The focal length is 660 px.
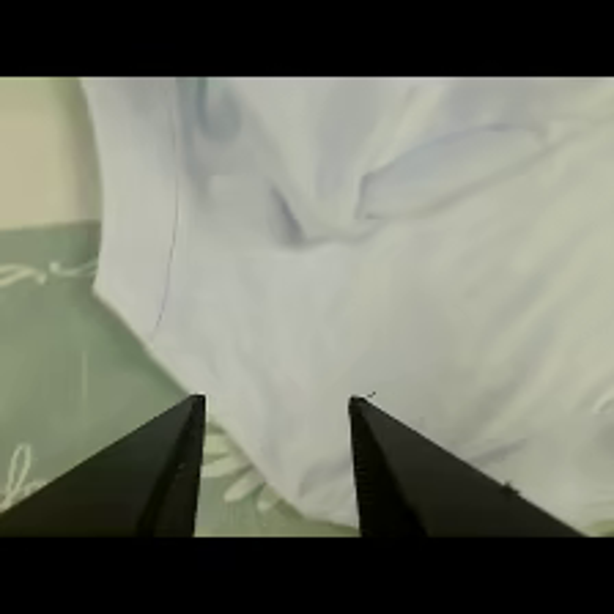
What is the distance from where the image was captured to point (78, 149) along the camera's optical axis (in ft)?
0.688

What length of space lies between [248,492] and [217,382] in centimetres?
8.2

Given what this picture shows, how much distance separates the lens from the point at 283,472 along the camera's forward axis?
33.6 centimetres

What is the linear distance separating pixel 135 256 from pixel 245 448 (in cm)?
12.0

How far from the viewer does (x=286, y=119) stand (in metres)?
0.222

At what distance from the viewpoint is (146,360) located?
0.884 ft

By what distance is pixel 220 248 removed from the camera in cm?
24.7

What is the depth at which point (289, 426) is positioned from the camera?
31.7 cm

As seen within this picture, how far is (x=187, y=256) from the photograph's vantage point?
0.245 meters

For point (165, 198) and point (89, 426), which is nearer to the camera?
point (165, 198)

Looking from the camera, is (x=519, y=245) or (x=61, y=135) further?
(x=519, y=245)

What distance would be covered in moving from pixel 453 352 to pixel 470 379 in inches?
0.99

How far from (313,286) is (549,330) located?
135 mm

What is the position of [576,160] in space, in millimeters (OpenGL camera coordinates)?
(119, 65, -270)

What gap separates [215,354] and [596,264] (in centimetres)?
18.3

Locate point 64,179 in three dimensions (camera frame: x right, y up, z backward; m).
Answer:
(-0.072, 0.045, -0.214)

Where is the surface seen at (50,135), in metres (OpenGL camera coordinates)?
(-0.074, 0.057, -0.206)

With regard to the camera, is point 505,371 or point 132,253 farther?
point 505,371

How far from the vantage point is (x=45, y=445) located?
28.3cm

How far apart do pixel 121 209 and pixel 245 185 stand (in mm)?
44

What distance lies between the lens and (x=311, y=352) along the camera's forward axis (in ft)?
0.960
